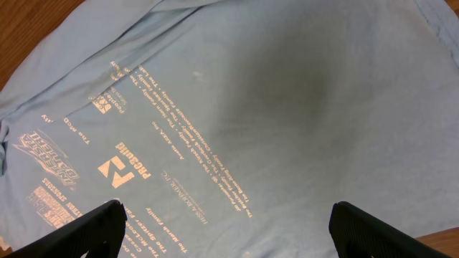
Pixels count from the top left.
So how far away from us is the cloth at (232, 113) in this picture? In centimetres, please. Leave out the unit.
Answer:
25.1
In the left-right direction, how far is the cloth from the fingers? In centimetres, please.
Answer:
right: 0.4
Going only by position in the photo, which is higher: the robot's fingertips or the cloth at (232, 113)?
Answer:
the cloth at (232, 113)
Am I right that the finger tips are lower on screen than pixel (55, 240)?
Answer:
no
